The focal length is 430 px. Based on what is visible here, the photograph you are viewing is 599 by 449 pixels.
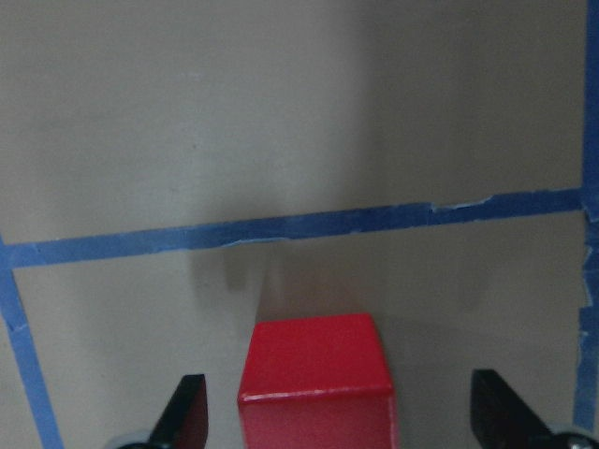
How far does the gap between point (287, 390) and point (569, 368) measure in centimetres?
12.9

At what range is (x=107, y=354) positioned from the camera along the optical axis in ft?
0.613

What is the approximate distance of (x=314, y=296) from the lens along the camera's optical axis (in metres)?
0.180

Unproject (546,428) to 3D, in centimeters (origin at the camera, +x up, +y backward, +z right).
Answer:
(-5.0, -10.6, 6.0)

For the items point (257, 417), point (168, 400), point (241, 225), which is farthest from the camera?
point (168, 400)

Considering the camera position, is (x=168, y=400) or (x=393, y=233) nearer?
(x=393, y=233)

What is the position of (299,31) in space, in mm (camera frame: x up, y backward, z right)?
(69, -153, -1)

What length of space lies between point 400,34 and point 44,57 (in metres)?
0.127

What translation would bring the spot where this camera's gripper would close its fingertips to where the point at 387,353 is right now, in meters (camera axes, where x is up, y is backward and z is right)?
(0.003, -0.026, 0.024)

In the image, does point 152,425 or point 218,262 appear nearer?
point 218,262

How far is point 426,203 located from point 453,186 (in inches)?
0.47

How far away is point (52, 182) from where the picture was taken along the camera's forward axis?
16.7cm

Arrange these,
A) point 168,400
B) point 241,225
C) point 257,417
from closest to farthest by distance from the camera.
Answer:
point 257,417 → point 241,225 → point 168,400

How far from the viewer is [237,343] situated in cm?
18.5

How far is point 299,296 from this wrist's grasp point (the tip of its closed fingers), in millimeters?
37

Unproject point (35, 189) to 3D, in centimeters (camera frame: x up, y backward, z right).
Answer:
(1.4, -16.8, -10.3)

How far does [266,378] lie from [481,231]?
0.099 meters

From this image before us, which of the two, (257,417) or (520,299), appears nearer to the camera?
(257,417)

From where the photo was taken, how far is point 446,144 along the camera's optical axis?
6.38 inches

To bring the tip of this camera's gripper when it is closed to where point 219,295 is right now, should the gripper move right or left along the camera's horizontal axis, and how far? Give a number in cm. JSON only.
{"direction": "left", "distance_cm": 4.7}

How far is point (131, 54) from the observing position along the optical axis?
0.155 meters

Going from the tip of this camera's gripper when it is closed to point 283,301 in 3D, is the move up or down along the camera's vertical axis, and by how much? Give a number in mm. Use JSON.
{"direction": "up", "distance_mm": 26}

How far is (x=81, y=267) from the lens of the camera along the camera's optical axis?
0.579 feet

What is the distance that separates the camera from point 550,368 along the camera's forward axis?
0.612 ft

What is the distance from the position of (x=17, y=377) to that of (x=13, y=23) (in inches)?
5.72

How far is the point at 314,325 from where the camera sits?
0.575 feet

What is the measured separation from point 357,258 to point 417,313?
36mm
